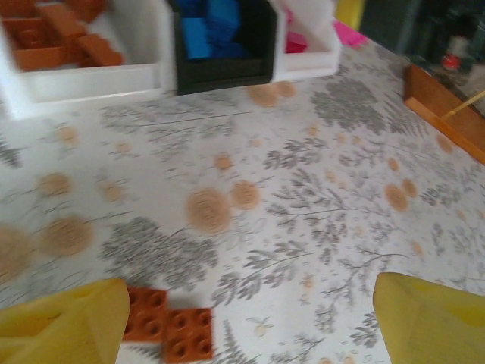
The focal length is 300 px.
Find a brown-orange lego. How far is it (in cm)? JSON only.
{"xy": [189, 326], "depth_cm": 19.1}
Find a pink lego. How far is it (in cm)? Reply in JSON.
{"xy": [297, 45], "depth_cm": 37.5}
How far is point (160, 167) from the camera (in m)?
0.254
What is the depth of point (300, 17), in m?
0.400
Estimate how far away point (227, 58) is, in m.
0.282
